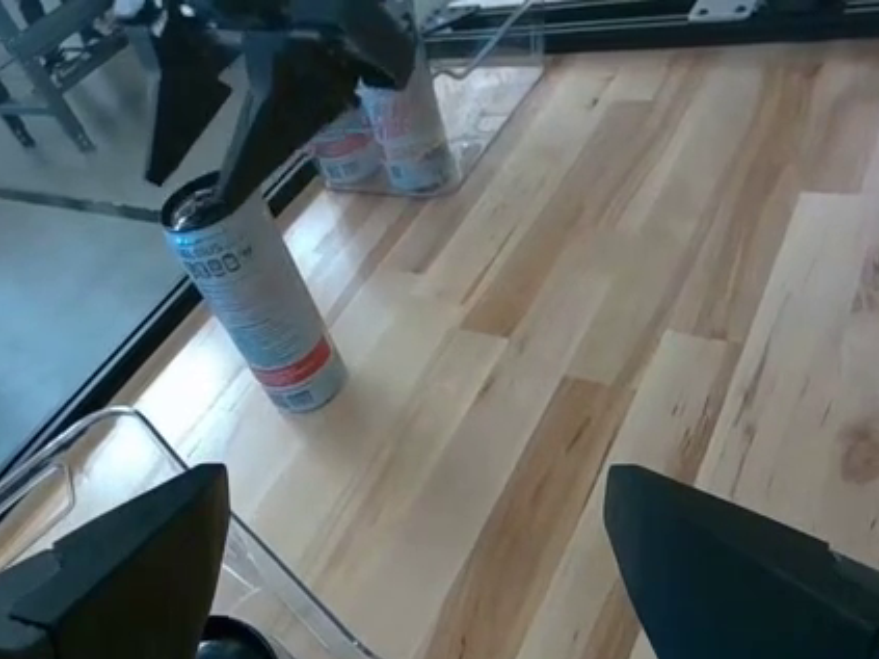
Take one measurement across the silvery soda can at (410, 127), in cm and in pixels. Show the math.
Physical size ≈ 5.6 cm
Endpoints: (377, 139), (442, 117)
Size in the image = √((442 - 377)² + (139 - 117)²) = 69 px
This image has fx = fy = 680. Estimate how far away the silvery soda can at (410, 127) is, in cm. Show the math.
Depth = focal length × physical size / size in the image = 680 × 5.6 / 69 = 55.2 cm
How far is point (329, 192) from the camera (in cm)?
63.7
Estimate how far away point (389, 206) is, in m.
0.589
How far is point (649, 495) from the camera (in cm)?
9.4
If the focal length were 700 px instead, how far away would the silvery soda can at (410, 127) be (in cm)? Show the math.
Depth = focal length × physical size / size in the image = 700 × 5.6 / 69 = 56.8 cm
